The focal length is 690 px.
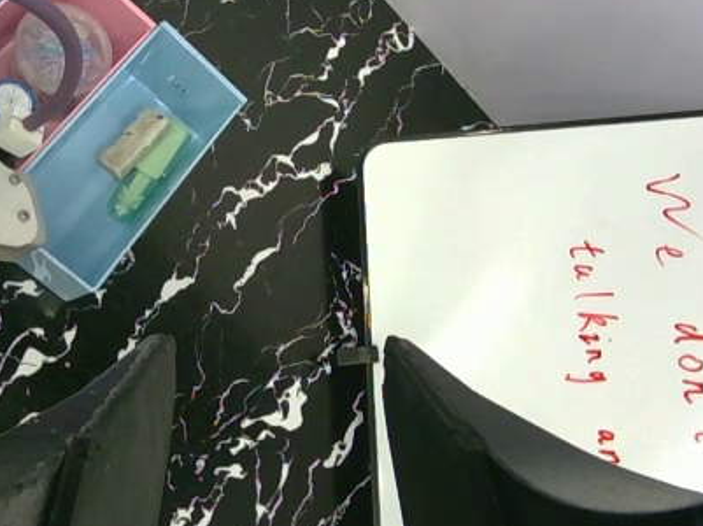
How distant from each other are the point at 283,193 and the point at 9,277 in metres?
0.215

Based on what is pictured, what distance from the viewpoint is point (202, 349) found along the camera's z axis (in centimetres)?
48.4

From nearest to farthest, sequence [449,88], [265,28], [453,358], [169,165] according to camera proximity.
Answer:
1. [169,165]
2. [453,358]
3. [265,28]
4. [449,88]

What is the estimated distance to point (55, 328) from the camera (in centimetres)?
43.2

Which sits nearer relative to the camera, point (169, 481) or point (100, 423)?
point (100, 423)

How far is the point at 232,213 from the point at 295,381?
136 millimetres

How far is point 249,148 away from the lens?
536 millimetres

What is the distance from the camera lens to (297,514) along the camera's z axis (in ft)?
1.635

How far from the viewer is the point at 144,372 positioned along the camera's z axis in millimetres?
118

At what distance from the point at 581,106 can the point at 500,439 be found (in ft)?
1.926

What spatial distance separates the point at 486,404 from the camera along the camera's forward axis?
0.107 metres

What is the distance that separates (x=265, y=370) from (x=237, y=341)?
31 millimetres

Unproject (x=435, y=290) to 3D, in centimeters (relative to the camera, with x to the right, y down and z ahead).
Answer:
(6.2, 2.1, 53.0)

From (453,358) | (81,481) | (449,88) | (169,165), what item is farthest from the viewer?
(449,88)

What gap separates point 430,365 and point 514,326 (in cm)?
40.8

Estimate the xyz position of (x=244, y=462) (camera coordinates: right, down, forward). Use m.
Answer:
(-0.077, 0.142, 0.484)

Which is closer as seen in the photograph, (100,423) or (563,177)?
(100,423)

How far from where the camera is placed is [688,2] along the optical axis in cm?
51.3

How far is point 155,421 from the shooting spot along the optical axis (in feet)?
0.416

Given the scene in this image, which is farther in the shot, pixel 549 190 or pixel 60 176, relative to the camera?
pixel 549 190

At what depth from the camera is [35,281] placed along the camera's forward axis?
43.1 cm

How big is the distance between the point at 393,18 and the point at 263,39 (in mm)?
144

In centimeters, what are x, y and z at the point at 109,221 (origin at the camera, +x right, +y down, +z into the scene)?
(-16.7, -2.8, 45.9)
